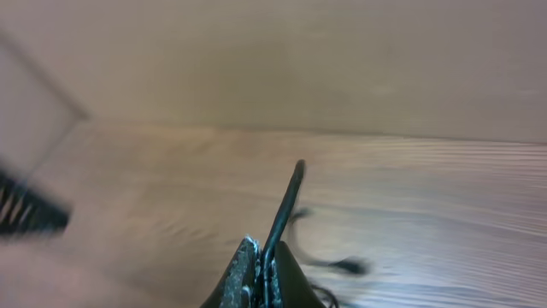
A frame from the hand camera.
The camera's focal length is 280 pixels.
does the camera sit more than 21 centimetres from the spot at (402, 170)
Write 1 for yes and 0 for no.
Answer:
1
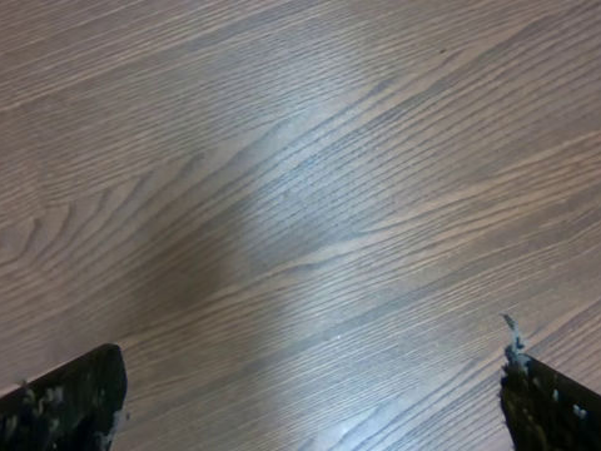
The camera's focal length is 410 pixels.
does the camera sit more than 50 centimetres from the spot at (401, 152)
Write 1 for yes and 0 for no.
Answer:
0
